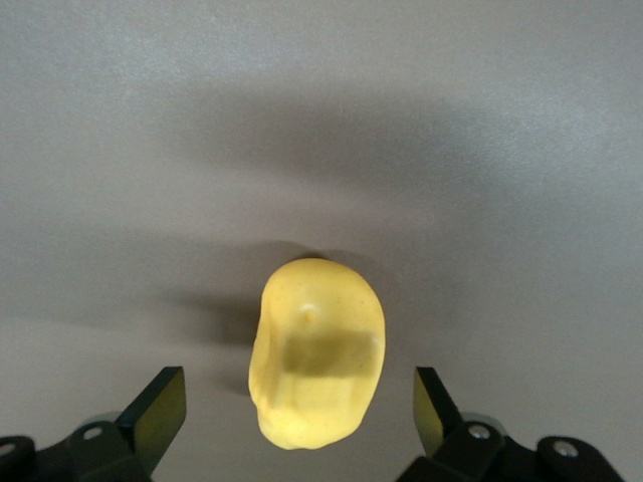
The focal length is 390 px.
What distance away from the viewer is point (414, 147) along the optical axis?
0.537ft

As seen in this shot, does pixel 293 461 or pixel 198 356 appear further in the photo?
pixel 293 461

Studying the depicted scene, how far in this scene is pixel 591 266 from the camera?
193mm

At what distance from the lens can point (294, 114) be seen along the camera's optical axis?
0.15m

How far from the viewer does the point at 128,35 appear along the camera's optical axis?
0.14 meters

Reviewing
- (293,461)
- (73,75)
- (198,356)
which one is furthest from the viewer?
(293,461)

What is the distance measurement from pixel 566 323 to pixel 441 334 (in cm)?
6.8

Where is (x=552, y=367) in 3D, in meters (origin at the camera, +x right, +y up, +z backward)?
(0.127, -0.068, -0.215)

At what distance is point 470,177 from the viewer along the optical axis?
0.560 ft

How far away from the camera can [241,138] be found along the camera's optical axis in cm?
15.6

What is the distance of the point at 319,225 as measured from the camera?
0.17 metres

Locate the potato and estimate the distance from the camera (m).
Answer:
(316,352), 0.140 m

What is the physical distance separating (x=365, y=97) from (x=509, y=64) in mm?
60

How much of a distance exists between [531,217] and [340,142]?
97 millimetres

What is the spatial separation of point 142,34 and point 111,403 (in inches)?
6.82

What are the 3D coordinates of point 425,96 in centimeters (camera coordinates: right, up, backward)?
(4.1, 6.0, -15.7)

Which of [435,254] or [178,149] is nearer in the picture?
[178,149]

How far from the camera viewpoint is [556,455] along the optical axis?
0.308 ft
